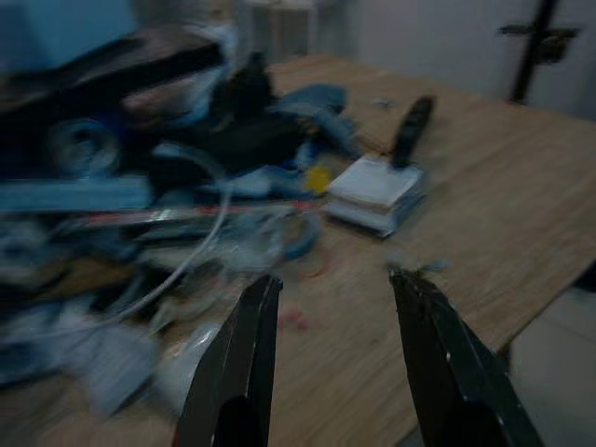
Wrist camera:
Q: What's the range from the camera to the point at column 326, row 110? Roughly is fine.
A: Roughly 0.42 meters from the viewpoint.
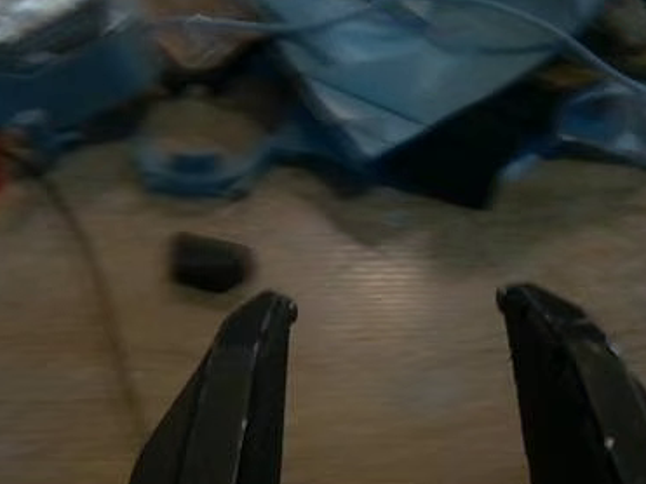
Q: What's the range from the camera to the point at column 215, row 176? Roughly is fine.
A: Roughly 0.29 meters from the viewpoint.
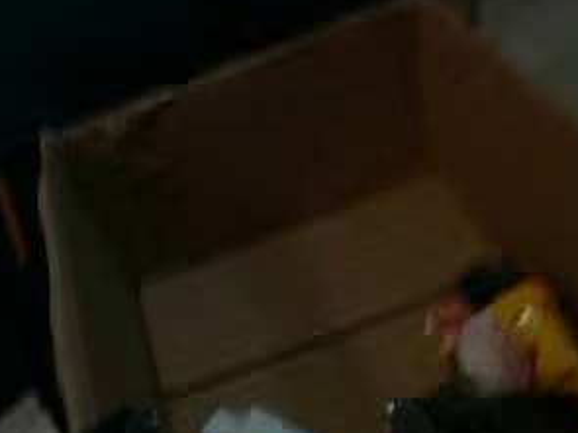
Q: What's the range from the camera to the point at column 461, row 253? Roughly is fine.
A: Roughly 0.62 meters from the viewpoint.
